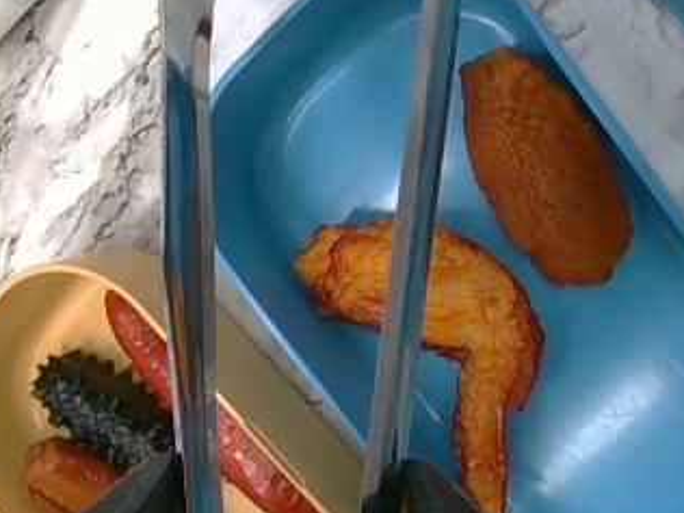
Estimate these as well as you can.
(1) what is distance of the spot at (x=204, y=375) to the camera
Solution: Looks like 14.3 cm.
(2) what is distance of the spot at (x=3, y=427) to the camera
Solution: Looks like 29.6 cm.
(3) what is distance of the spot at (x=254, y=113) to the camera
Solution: Looks like 24.6 cm.
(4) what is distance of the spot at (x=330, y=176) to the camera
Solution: Looks like 26.0 cm.
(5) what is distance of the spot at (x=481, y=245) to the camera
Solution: Looks like 24.6 cm.
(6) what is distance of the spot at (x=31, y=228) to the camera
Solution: Looks like 30.4 cm.
